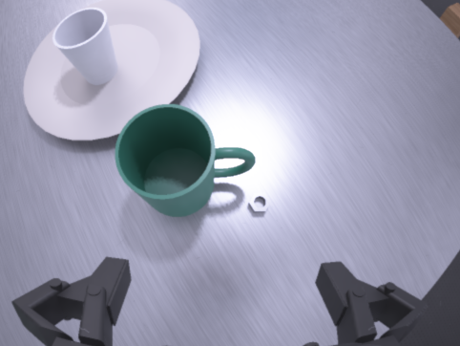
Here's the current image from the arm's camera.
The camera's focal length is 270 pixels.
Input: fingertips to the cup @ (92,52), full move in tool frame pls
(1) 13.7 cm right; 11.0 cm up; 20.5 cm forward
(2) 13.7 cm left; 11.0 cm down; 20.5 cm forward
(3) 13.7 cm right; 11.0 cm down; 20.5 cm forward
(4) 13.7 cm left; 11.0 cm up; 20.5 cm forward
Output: 4
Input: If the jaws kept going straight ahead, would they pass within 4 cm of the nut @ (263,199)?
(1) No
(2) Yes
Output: 1
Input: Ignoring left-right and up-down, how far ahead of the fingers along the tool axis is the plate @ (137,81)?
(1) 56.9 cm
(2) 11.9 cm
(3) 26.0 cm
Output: 3
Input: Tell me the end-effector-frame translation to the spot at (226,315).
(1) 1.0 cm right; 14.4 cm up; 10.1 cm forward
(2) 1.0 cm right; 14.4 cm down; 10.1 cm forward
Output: 2
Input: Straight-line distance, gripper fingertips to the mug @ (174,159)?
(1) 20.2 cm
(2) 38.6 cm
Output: 1
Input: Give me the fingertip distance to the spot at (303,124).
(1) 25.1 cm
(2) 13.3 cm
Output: 1
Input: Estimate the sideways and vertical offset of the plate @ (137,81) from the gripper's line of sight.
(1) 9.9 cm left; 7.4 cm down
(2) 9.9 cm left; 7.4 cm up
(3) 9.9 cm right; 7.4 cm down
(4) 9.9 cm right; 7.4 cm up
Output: 2
